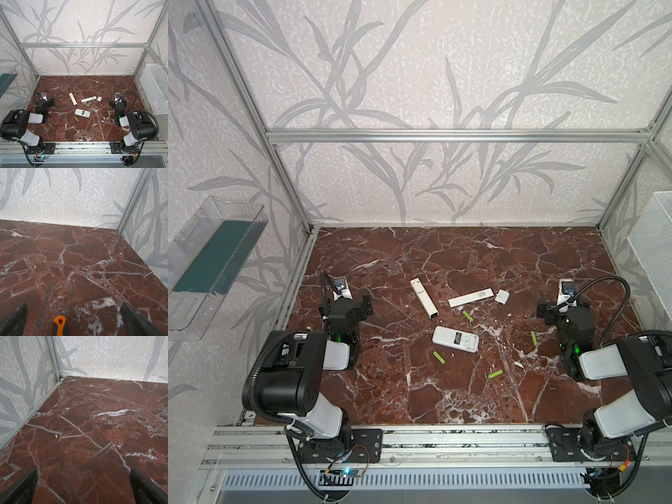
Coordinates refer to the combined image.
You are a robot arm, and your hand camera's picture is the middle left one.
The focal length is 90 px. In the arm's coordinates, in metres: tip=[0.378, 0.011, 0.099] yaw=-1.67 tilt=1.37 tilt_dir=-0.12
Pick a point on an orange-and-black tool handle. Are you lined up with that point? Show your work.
Orange-and-black tool handle: at (60, 323)
Where the gripper would land, going straight down: (66, 330)
Offset right in the picture ~ -0.009 m
Offset up in the picture ~ 0.009 m
Picture right, in the arm's axes = (cos(yaw), sin(yaw)) = (cos(-1.67), sin(-1.67)) = (-0.099, -0.995)
Picture up, in the arm's axes = (-sin(yaw), cos(yaw)) = (0.995, -0.099)
Move = offset right * picture right + offset up * picture up = -0.009 * (-0.099, -0.995) + 0.009 * (0.995, -0.099) = (0.010, 0.008) m
Goal = tip + move = (0.378, 0.011) + (0.010, 0.008) = (0.388, 0.019) m
Length of the move = sqrt(0.010**2 + 0.008**2) = 0.013 m
Lined up (within 0.02 m)? 0.013 < 0.02, so yes
